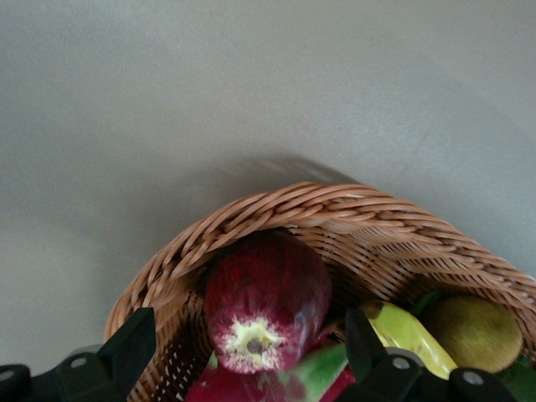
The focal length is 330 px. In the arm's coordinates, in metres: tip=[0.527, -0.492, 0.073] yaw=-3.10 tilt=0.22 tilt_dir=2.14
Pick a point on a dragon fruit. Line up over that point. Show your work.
Dragon fruit: at (280, 383)
Spot straight below the gripper: (250, 327)
Error right in the picture ≈ 0.015 m
Error up in the picture ≈ -0.034 m
Picture right, in the arm's axes = (cos(yaw), sin(yaw)) = (cos(-3.10), sin(-3.10)) = (-0.999, -0.042)
Picture up, in the arm's axes = (-sin(yaw), cos(yaw)) = (0.042, -0.999)
Move = error right * picture right + error up * picture up = 0.015 * (-0.999, -0.042) + (-0.034) * (0.042, -0.999) = (-0.016, 0.033) m
New position = tip + move = (0.527, -0.492) + (-0.016, 0.033) = (0.511, -0.459) m
Distance to move = sqrt((-0.016)^2 + 0.033^2) = 0.037 m
Lined up before moving (within 0.02 m)? 0.037 >= 0.02, so no
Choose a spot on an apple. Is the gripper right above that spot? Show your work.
Apple: at (266, 301)
Spot straight below the gripper: (250, 327)
Error right in the picture ≈ 0.008 m
Error up in the picture ≈ 0.020 m
Picture right, in the arm's axes = (cos(yaw), sin(yaw)) = (cos(-3.10), sin(-3.10)) = (-0.999, -0.042)
Picture up, in the arm's axes = (-sin(yaw), cos(yaw)) = (0.042, -0.999)
Move = error right * picture right + error up * picture up = 0.008 * (-0.999, -0.042) + 0.020 * (0.042, -0.999) = (-0.007, -0.020) m
New position = tip + move = (0.527, -0.492) + (-0.007, -0.020) = (0.520, -0.512) m
Distance to move = sqrt((-0.007)^2 + (-0.020)^2) = 0.021 m
Lined up (within 0.02 m)? 0.021 >= 0.02, so no
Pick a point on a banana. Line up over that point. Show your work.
Banana: at (410, 336)
Spot straight below the gripper: (250, 327)
Error right in the picture ≈ 0.094 m
Error up in the picture ≈ -0.023 m
Picture right, in the arm's axes = (cos(yaw), sin(yaw)) = (cos(-3.10), sin(-3.10)) = (-0.999, -0.042)
Picture up, in the arm's axes = (-sin(yaw), cos(yaw)) = (0.042, -0.999)
Move = error right * picture right + error up * picture up = 0.094 * (-0.999, -0.042) + (-0.023) * (0.042, -0.999) = (-0.095, 0.019) m
New position = tip + move = (0.527, -0.492) + (-0.095, 0.019) = (0.432, -0.473) m
Distance to move = sqrt((-0.095)^2 + 0.019^2) = 0.097 m
Lined up before moving (within 0.02 m)? 0.097 >= 0.02, so no
